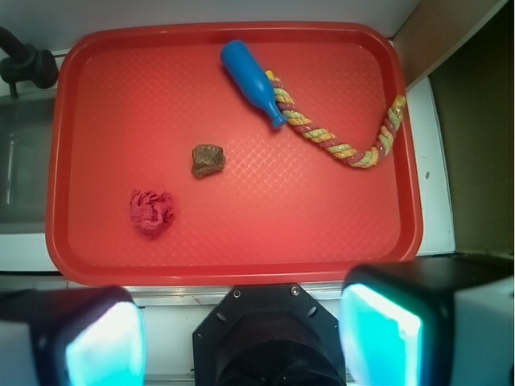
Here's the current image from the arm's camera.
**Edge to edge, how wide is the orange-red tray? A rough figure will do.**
408 mm

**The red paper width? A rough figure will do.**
44 mm

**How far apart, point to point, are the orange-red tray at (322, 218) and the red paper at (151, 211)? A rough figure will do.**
181 mm

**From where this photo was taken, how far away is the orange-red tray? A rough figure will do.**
295 mm

